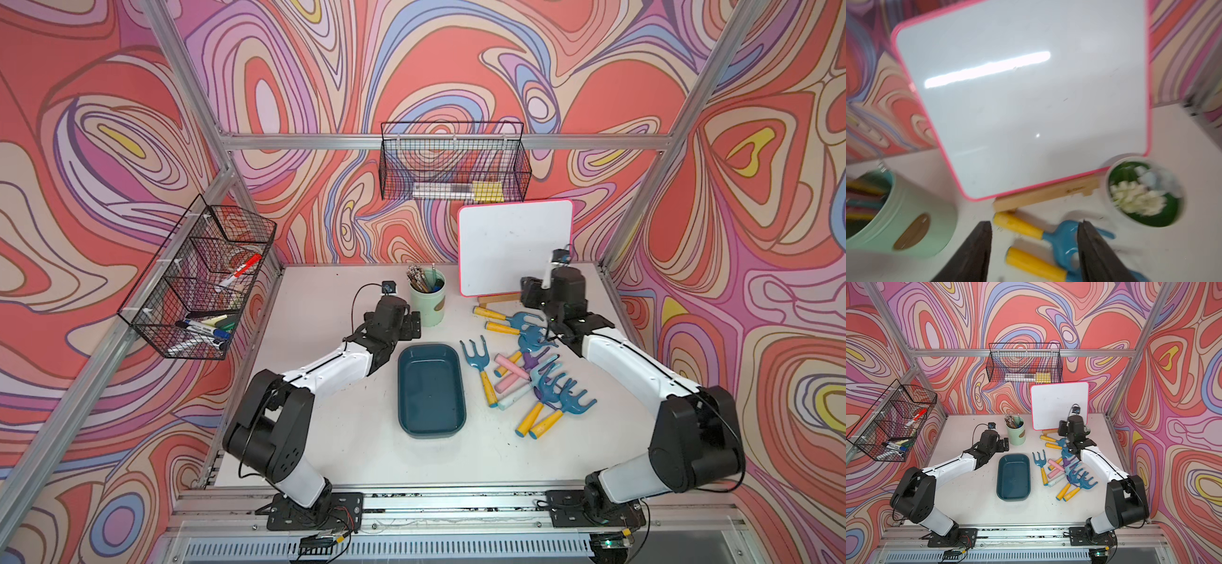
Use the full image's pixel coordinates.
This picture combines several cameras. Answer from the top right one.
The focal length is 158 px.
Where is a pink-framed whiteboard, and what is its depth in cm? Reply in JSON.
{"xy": [1022, 97], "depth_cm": 24.3}
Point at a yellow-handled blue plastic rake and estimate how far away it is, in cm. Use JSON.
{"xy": [1061, 234], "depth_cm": 26.5}
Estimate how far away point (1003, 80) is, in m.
0.23
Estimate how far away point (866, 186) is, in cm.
24.5
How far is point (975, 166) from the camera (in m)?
0.28
